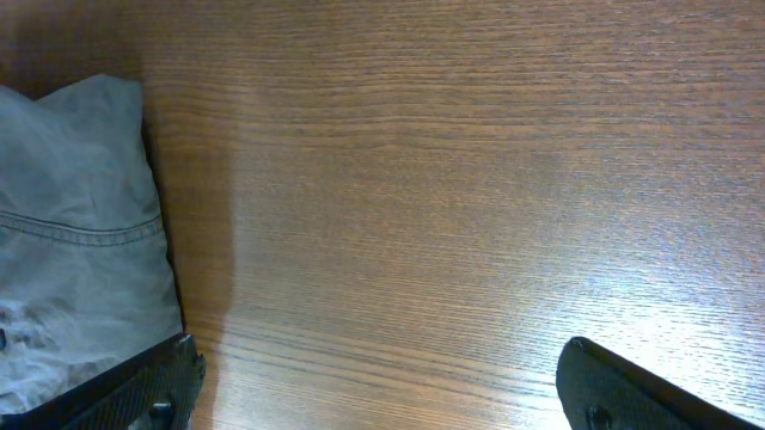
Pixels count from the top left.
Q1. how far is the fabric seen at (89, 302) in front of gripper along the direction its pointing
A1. 13.5 cm

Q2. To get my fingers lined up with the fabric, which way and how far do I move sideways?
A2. left 19.4 cm

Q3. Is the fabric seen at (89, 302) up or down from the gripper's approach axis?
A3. down

